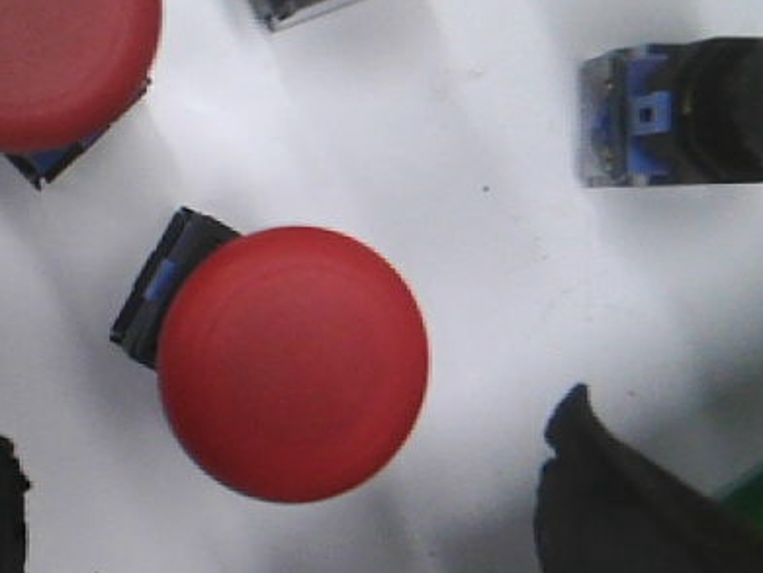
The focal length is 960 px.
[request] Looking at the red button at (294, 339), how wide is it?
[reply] For the red button at (294, 339), the width is 1.5 inches.
